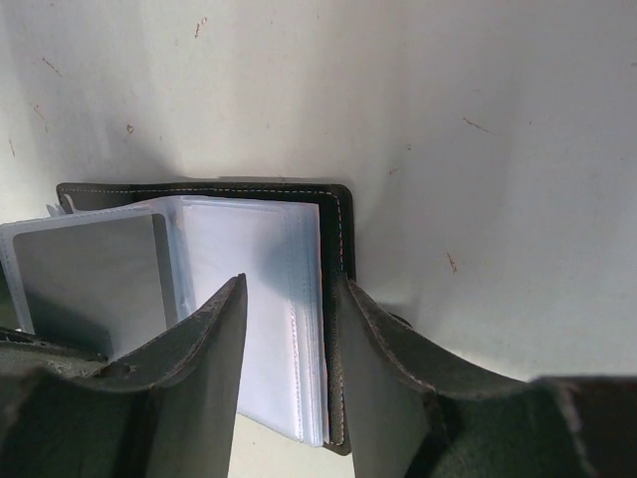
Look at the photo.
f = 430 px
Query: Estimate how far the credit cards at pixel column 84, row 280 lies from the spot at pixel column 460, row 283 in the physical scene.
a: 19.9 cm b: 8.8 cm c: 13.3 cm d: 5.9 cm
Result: c
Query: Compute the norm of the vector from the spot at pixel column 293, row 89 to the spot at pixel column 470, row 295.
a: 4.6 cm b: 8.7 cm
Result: b
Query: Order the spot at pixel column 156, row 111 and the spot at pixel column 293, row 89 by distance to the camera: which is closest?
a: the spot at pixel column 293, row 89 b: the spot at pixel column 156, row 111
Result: a
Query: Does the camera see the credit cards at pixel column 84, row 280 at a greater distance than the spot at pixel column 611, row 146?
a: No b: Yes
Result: b
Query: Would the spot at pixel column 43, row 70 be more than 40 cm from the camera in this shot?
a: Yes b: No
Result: b
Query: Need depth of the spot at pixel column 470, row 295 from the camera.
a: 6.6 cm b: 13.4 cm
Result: b
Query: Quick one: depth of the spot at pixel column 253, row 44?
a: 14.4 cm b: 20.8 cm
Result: a
